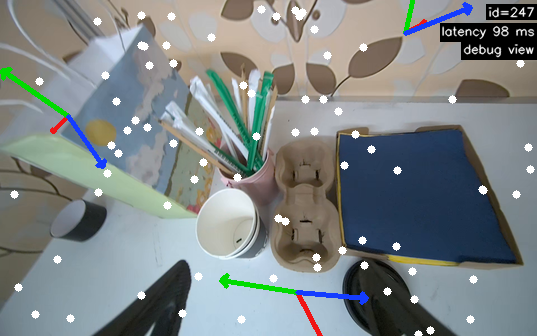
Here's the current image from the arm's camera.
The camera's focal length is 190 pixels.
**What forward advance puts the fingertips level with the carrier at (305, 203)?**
around 0.185 m

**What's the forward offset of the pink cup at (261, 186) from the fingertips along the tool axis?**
around 0.221 m

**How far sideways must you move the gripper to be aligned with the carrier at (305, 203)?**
right 0.053 m

